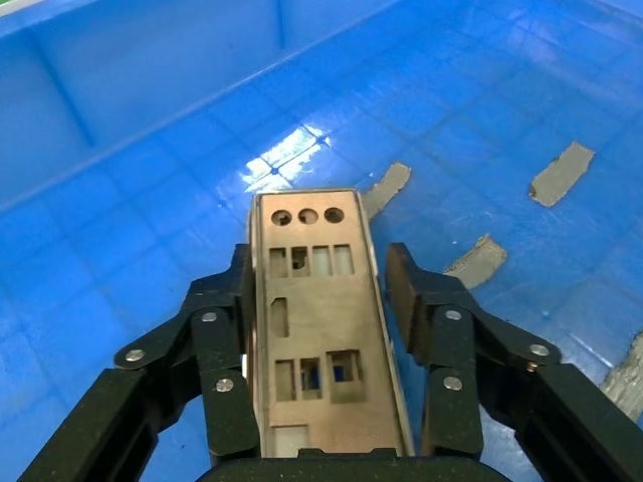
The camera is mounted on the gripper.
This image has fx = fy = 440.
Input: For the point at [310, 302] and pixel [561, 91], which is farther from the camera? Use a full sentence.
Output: As for the point at [310, 302] and pixel [561, 91], the farther away is pixel [561, 91].
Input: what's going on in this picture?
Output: a black gripper is positioned around a metal box with cutouts in a blue plastic bin, with a few rough grey pieces lying nearby.
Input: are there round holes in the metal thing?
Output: yes, near one end
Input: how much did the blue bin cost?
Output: can't tell that from the photo
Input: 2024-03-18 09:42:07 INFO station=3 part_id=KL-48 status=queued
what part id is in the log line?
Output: the part id is KL-48.
